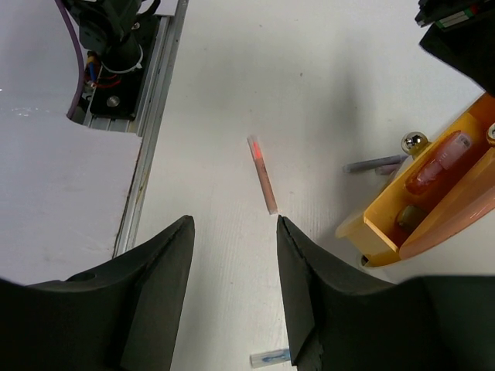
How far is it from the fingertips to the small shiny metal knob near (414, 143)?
about 222 millimetres
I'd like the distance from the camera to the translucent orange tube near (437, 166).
about 298 millimetres
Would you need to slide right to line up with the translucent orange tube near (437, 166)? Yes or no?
yes
